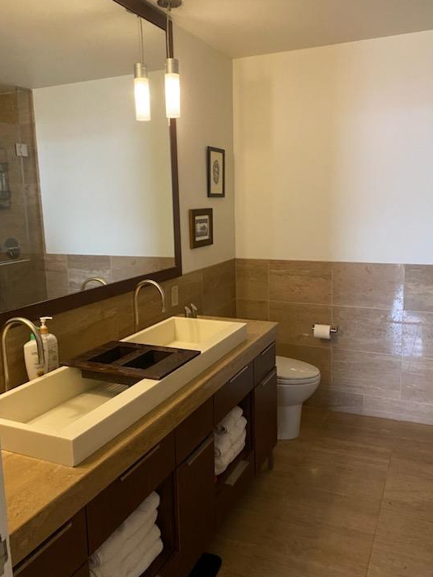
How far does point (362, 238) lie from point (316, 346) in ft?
2.64

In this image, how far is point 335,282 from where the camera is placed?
334 cm

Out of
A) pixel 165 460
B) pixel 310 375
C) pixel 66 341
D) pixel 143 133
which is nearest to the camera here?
pixel 165 460

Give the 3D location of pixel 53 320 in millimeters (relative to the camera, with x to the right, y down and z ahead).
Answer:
(-639, 127, 1961)

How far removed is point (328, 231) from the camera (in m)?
3.31

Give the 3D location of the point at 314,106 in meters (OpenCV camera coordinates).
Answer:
(0.63, -1.18, 3.22)

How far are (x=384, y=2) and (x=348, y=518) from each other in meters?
2.52

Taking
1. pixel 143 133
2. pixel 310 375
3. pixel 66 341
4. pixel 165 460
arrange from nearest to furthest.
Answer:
pixel 165 460
pixel 66 341
pixel 143 133
pixel 310 375

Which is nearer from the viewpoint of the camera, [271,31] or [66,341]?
[66,341]

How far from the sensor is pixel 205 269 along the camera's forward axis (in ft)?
10.4

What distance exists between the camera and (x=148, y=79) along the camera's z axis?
246 cm

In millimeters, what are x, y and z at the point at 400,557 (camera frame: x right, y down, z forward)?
(781, 1146, 2144)

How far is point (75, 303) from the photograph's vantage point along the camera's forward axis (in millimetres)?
2048

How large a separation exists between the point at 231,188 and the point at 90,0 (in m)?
1.61

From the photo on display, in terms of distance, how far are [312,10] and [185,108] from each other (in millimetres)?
823

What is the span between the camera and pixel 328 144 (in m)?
3.22

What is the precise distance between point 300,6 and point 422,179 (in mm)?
1250

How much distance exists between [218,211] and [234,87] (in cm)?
87

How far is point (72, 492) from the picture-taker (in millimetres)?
1240

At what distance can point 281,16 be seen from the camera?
2.61m

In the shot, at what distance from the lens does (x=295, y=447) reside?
120 inches

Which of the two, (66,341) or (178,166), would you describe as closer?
(66,341)

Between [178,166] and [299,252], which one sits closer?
[178,166]
